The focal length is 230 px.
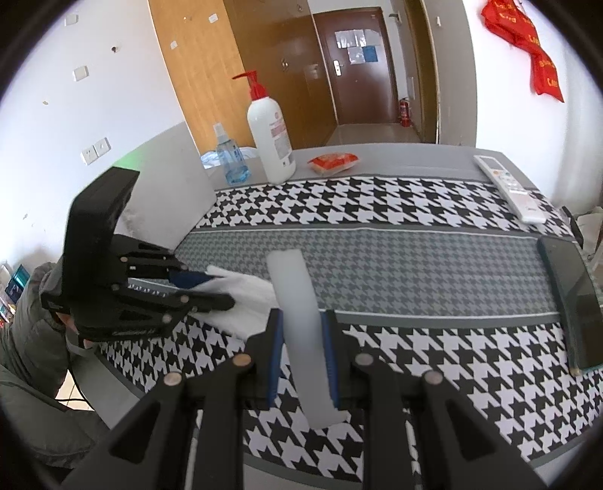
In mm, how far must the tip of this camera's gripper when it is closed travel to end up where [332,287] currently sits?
77

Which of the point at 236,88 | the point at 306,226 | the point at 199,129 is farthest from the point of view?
the point at 199,129

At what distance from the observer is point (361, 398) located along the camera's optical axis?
6.5 centimetres

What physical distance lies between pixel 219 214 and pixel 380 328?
29.8 centimetres

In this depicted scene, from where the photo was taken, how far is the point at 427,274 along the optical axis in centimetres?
18.4

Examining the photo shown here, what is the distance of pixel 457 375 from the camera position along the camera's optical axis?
118 millimetres

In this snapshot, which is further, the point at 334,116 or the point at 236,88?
the point at 334,116

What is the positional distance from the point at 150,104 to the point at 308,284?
1.653m

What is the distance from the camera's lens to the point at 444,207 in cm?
24.2

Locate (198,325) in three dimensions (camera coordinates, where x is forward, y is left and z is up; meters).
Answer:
(0.202, 0.100, -0.067)

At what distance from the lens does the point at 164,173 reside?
0.271 meters

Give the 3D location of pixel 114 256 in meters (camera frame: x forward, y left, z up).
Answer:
(0.154, 0.165, 0.000)

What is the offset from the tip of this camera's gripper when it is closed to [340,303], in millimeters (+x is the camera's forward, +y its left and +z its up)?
(57, -31, -3)

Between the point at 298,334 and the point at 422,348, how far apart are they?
96 mm

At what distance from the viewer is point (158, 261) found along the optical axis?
0.630 feet

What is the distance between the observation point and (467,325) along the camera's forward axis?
140mm

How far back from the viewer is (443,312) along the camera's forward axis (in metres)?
0.155

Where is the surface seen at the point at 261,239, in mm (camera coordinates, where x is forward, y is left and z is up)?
(275, 49, 21)

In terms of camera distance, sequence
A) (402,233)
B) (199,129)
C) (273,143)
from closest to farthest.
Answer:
1. (402,233)
2. (273,143)
3. (199,129)

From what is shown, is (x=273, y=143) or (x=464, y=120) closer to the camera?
(x=273, y=143)

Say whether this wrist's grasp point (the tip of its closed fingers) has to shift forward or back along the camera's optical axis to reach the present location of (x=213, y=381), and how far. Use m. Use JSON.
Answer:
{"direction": "back", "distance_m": 0.064}

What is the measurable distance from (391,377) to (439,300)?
0.127 meters

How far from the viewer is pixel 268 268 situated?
0.139 metres

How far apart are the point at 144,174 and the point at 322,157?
0.282m

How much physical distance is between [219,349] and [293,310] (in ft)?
0.336

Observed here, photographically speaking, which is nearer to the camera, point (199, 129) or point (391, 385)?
point (391, 385)

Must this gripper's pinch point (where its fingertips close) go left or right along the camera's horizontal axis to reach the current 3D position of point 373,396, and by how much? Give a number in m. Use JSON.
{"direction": "right", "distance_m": 0.021}
